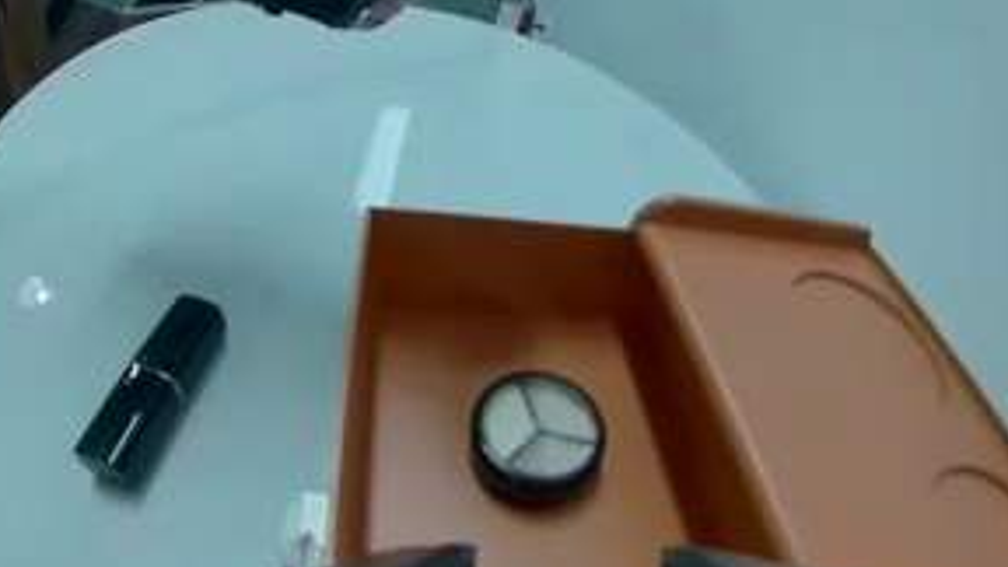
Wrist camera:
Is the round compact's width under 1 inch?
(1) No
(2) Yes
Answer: 1
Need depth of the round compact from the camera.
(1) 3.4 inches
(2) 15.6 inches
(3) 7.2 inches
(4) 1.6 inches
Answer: 3
